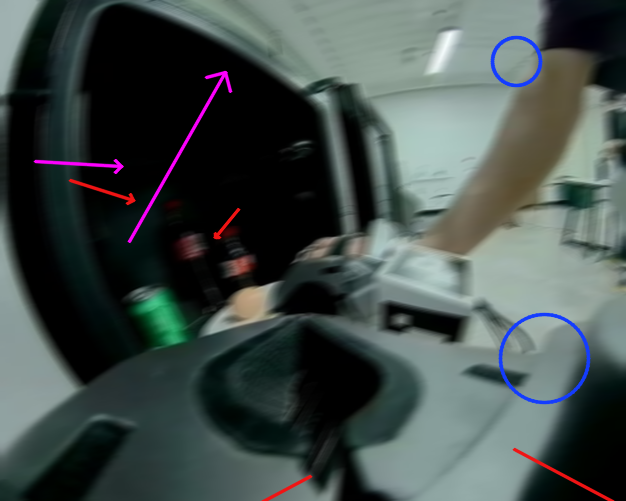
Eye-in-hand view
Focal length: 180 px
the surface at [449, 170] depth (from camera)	10.7 feet
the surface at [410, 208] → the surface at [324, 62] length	8.5 feet
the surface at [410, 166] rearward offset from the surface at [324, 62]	5.3 feet
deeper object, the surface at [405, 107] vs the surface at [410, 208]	the surface at [405, 107]
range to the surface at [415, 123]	10.4 feet
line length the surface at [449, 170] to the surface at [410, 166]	2.9 feet
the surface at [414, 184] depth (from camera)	11.3 feet
